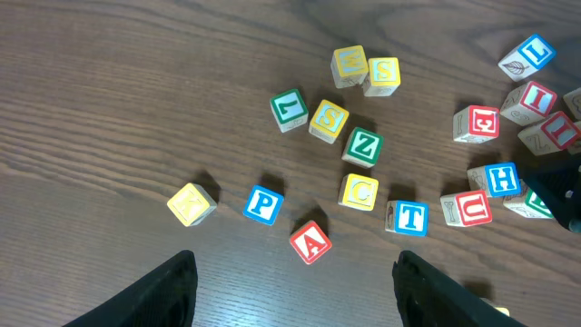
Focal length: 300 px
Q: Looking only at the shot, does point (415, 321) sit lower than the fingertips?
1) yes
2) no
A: 1) yes
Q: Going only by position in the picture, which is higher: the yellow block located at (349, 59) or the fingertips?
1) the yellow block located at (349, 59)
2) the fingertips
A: 1) the yellow block located at (349, 59)
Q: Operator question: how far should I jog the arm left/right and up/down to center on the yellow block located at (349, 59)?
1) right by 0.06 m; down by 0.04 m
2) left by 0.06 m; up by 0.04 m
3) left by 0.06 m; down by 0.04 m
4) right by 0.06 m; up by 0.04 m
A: 4) right by 0.06 m; up by 0.04 m
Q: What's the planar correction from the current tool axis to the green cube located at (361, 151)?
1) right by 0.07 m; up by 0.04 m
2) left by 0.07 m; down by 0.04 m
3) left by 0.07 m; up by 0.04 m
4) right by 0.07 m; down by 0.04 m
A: 4) right by 0.07 m; down by 0.04 m
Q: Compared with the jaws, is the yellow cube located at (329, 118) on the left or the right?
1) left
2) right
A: 2) right
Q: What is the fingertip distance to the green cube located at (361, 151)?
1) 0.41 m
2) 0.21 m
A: 2) 0.21 m
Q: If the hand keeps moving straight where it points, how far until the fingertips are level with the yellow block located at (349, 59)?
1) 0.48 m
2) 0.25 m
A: 2) 0.25 m
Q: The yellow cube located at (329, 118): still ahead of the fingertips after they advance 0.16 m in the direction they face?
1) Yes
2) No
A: 1) Yes
